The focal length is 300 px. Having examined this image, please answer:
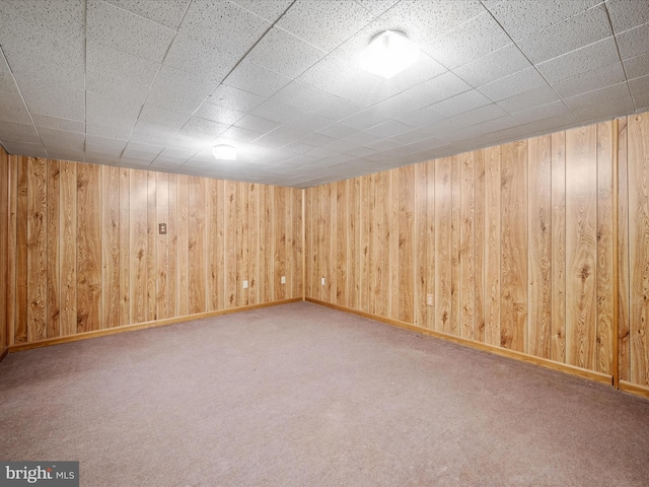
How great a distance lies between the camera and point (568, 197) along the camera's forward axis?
2.73 metres

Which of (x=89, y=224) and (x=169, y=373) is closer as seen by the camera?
(x=169, y=373)

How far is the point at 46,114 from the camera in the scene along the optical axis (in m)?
2.28

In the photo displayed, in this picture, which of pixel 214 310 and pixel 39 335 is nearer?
pixel 39 335

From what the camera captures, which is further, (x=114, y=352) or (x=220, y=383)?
(x=114, y=352)

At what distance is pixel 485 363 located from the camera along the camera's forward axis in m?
2.97

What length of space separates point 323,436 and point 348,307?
320 cm

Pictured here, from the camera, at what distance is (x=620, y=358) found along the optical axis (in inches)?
96.7

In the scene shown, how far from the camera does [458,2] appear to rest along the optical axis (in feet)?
4.05

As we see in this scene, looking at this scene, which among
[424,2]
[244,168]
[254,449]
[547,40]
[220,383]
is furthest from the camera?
[244,168]

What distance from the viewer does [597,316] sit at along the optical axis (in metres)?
2.59

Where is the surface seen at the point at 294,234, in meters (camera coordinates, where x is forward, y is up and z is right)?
(5.96, 0.17, -0.60)

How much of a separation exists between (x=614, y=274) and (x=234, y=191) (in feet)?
16.1

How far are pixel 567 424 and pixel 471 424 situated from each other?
2.13 feet

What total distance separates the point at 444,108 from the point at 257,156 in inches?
86.3

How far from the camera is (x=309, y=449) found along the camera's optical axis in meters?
1.77

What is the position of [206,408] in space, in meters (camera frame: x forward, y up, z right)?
(2.21, -1.24, -0.89)

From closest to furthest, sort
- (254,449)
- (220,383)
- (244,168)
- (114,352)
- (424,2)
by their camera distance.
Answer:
(424,2), (254,449), (220,383), (114,352), (244,168)

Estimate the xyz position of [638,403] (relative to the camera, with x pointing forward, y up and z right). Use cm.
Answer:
(224, -121, 238)

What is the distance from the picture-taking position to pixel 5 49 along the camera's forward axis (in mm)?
1484

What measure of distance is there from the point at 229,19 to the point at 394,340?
11.5 feet

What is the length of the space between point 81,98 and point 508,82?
285 centimetres

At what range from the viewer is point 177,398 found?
7.73 feet
